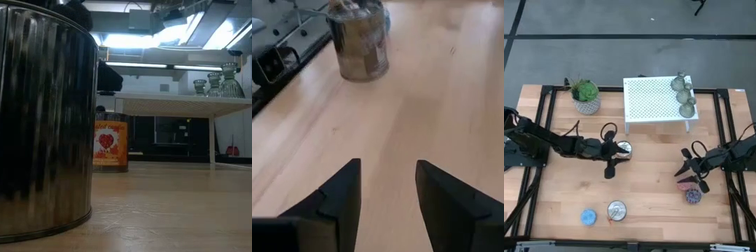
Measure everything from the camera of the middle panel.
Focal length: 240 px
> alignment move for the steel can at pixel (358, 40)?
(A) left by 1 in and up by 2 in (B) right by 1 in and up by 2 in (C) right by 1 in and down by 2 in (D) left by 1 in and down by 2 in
(A) left by 1 in and up by 2 in
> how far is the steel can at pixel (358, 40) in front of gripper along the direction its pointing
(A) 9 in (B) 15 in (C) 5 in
(A) 9 in
